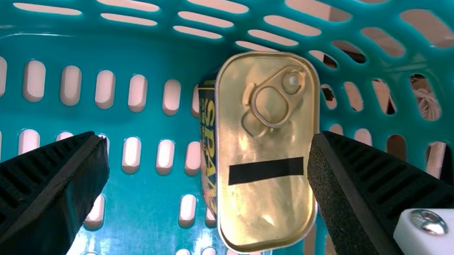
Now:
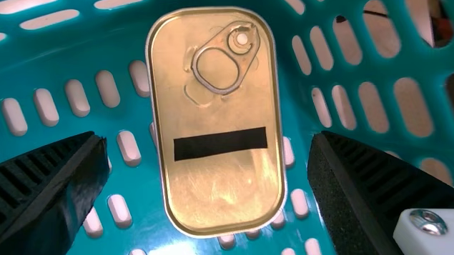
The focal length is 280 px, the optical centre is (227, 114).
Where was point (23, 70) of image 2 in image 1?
[27, 37]
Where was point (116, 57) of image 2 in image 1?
[126, 63]
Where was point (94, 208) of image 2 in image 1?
hidden
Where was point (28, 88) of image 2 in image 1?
[24, 56]
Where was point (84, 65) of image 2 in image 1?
[92, 57]
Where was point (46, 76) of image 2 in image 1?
[48, 52]
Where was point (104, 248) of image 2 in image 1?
hidden
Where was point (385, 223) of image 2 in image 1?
on the gripper
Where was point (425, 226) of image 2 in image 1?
on the gripper
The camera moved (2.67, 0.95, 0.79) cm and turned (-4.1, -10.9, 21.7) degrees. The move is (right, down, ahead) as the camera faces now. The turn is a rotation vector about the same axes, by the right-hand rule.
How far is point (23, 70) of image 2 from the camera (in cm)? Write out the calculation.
Match in image 1: (27, 37)
Lens distortion: small
Without the rotation = (27, 37) rotated by (4.1, 10.9, -21.7) degrees = (80, 88)
Shift in x = 80 - 23 = 57 px
Pixels from centre = 80 - 227 = -147 px
Depth = (focal length · move right - pixels from centre · move ahead) / shift = (280 · 2.67 - (-147) · 0.79) / 57 = (747.6 - (-116.13)) / 57 = 863.73 / 57 = 15.2 cm
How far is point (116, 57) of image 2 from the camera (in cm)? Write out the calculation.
Match in image 1: (126, 63)
Lens distortion: small
Without the rotation = (126, 63) rotated by (4.1, 10.9, -21.7) degrees = (166, 76)
Shift in x = 166 - 116 = 50 px
Pixels from centre = 166 - 227 = -61 px
Depth = (focal length · move right - pixels from centre · move ahead) / shift = (280 · 2.67 - (-61) · 0.79) / 50 = (747.6 - (-48.19)) / 50 = 795.79 / 50 = 15.9 cm
